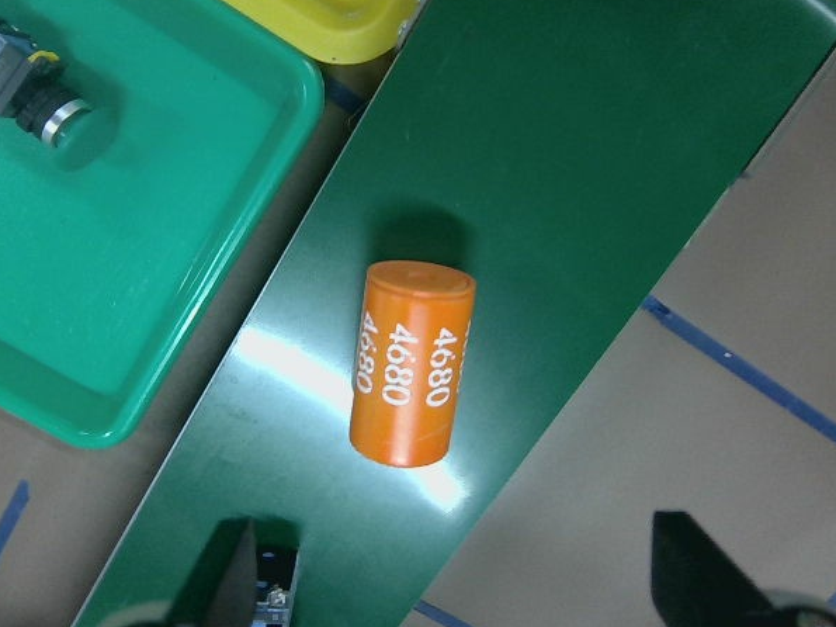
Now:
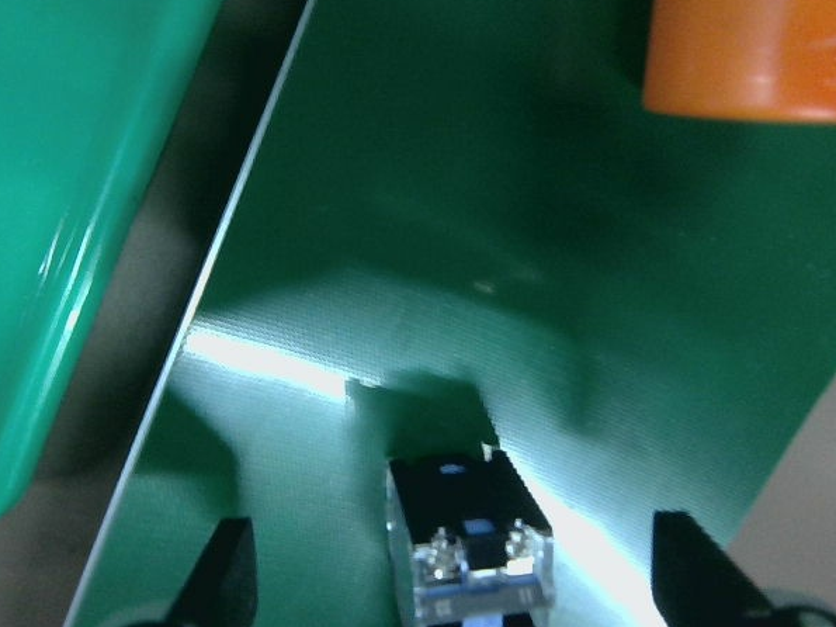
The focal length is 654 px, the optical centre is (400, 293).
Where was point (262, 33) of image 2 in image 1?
[285, 218]
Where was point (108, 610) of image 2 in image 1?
[166, 493]
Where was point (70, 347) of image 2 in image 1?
[167, 365]
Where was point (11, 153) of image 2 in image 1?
[154, 263]
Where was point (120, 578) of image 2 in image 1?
[173, 478]
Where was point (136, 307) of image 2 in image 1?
[203, 346]
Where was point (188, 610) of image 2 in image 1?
on the gripper
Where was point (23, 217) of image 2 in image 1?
[154, 293]
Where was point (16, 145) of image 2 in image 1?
[157, 259]
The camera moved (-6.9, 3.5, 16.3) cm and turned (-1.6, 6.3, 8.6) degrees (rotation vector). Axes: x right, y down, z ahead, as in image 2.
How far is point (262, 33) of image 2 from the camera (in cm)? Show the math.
Same point in image 1: (285, 218)
Lens distortion: small
With the camera's turn undone = (285, 218) rotated by (1.6, -6.3, -8.6) degrees = (197, 221)
Shift in y = 221 − 33 = 188 px
Pixels from centre = 221 − 293 = -72 px
Depth = (focal length × move down − pixels from centre × move ahead) / shift = (654 × 3.5 − (-72) × 16.3) / 188 = (2289 − (-1173.6)) / 188 = 3462.6 / 188 = 18.4 cm
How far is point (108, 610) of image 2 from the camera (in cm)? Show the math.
Same point in image 1: (166, 493)
Lens distortion: small
With the camera's turn undone = (166, 493) rotated by (1.6, -6.3, -8.6) degrees = (117, 521)
Shift in y = 521 − 610 = -89 px
Pixels from centre = 521 − 293 = 228 px
Depth = (focal length × move down − pixels from centre × move ahead) / shift = (654 × 3.5 − 228 × 16.3) / (-89) = (2289 − 3716.4) / (-89) = -1427.4 / (-89) = 16.0 cm
